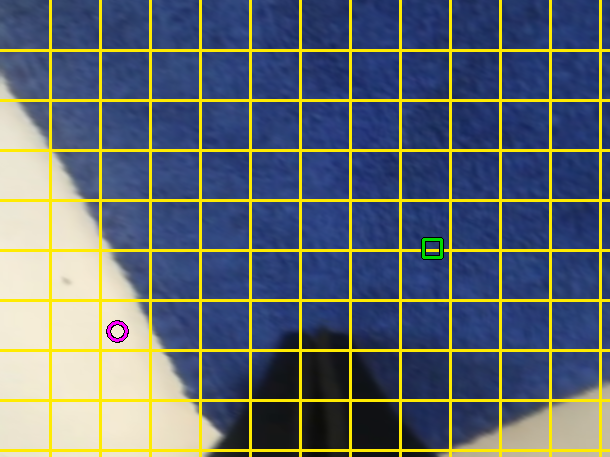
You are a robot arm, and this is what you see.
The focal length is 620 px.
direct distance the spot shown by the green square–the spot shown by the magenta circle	2.6 inches
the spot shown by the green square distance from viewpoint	4.7 inches
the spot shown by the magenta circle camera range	5.2 inches
